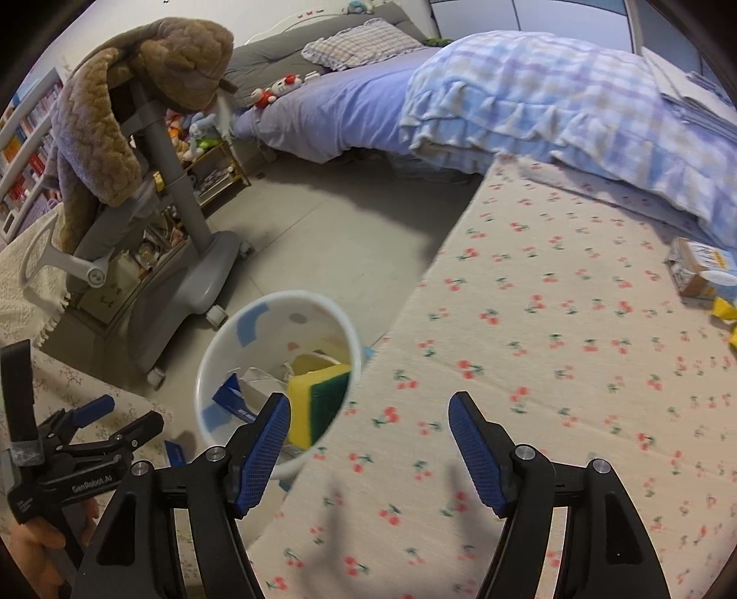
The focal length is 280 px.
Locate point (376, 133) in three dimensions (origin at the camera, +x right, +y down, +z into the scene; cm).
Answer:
(1.4, -46.3, 57.6)

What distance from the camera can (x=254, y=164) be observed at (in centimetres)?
144.4

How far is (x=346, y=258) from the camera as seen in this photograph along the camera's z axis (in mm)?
756

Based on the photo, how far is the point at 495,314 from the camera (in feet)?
0.662

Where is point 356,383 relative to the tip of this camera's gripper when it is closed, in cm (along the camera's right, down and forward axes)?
(-1.2, 0.8, 8.5)

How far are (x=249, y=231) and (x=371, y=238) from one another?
58.2 centimetres

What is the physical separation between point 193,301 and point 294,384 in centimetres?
71.2

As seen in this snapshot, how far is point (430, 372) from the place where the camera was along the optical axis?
0.639 ft

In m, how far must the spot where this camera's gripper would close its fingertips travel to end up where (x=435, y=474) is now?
0.075

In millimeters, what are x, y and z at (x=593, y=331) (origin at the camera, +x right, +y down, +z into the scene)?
(170, 5, 167)

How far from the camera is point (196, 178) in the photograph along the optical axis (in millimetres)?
1243

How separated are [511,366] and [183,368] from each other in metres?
0.885

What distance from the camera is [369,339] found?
23.50 inches

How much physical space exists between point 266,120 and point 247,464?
1.303 m

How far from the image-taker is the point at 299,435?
8.43 inches

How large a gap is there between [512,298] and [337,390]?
0.527ft

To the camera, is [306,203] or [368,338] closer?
[368,338]

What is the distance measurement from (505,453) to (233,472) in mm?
81

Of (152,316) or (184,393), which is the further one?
(152,316)

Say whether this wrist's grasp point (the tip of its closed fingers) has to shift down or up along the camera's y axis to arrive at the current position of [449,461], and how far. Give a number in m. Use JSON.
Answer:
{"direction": "down", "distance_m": 0.049}

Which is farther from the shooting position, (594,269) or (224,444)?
(224,444)

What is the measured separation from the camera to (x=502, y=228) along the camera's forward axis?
244 millimetres

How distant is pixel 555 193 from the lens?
0.249 meters

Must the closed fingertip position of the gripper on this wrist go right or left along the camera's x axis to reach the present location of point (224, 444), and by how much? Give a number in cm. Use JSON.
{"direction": "left", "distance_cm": 14.2}

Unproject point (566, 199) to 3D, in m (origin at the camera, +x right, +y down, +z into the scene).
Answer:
(0.220, -0.140, 0.240)

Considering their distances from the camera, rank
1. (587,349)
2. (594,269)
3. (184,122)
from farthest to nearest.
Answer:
(184,122), (594,269), (587,349)

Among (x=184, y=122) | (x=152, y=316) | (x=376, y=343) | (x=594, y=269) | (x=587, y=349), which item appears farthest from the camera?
(x=184, y=122)
